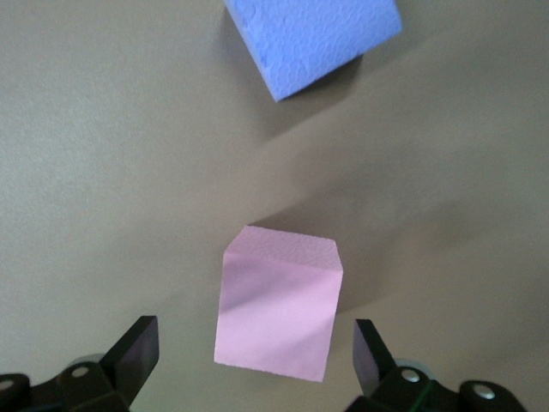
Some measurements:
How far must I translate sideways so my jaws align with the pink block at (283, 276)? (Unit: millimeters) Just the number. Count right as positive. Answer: 13
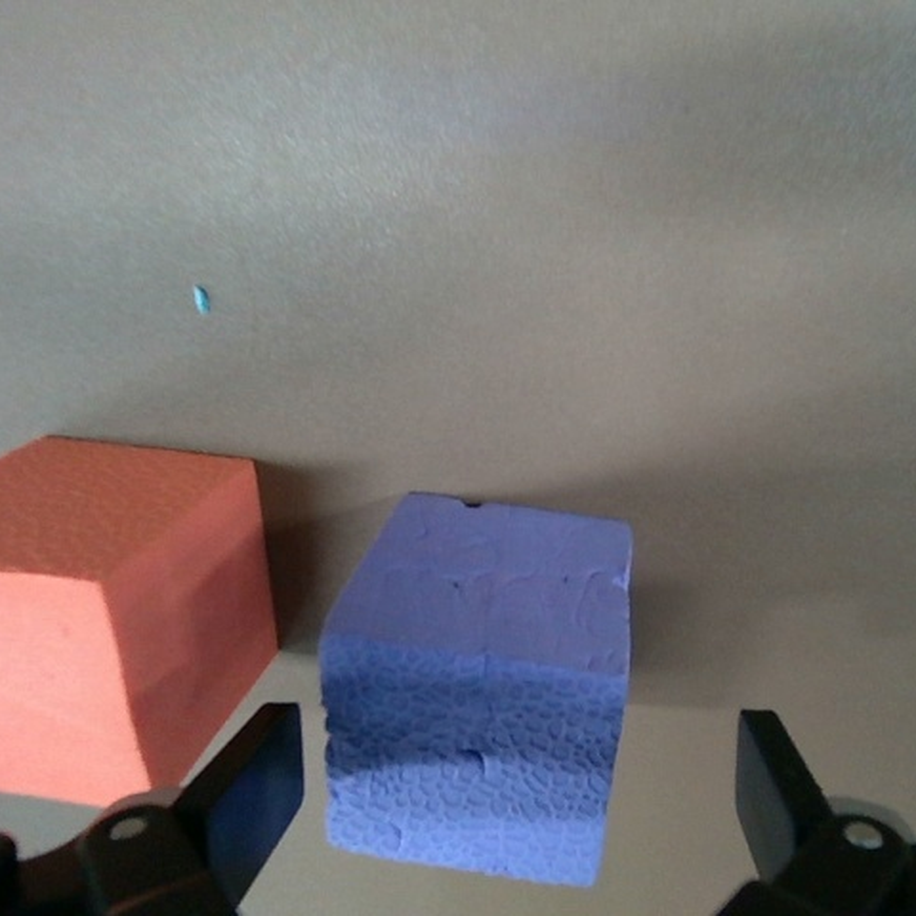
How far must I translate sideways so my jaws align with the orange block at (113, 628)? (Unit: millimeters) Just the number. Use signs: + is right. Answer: -79
